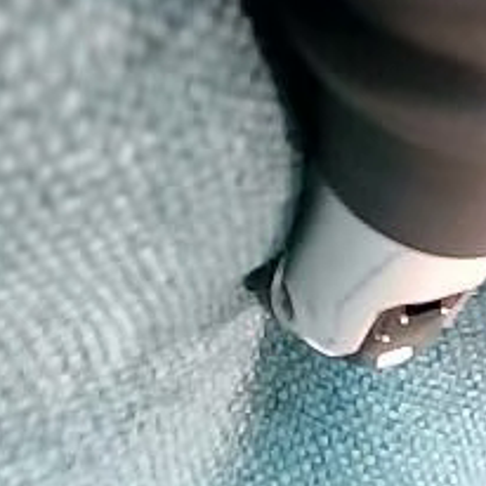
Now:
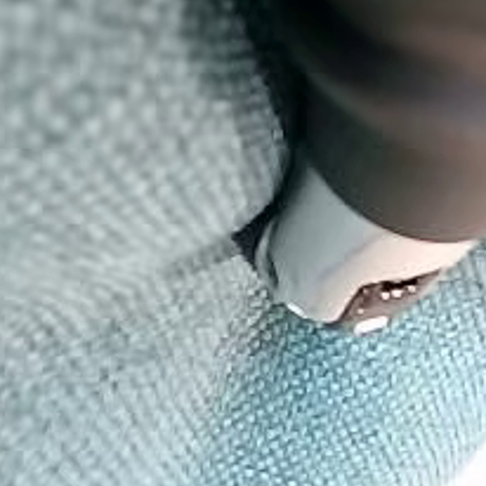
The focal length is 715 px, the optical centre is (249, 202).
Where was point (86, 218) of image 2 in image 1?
moved
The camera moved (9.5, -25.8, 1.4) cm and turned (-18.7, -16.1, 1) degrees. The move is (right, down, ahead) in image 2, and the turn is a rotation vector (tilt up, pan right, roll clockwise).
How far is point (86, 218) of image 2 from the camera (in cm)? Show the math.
In image 1: it moved, so can't triangulate
Estimated depth ≈ 7.2 cm
